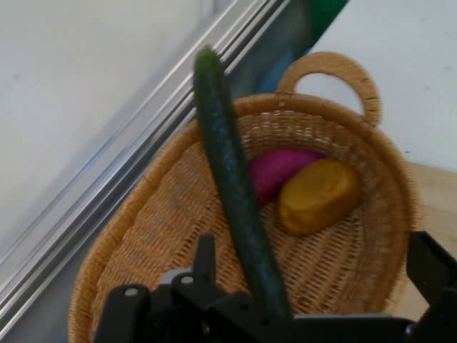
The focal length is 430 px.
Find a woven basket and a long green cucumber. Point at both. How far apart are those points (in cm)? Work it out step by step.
Woven basket: pixel (399, 188), depth ≈ 40.2 cm
Long green cucumber: pixel (232, 194), depth ≈ 41.4 cm
Offset in the image plane ≈ 15.5 cm
Depth offset = 41.4 − 40.2 = 1.2 cm
Straight-line distance = √(offset in the image plane² + depth offset²) = √(15.5² + 1.2²) = 15.5 cm
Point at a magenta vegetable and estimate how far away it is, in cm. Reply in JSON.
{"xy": [275, 171], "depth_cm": 45.0}
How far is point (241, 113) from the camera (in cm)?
49.1
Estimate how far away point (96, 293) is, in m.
0.425
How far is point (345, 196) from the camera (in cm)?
42.5
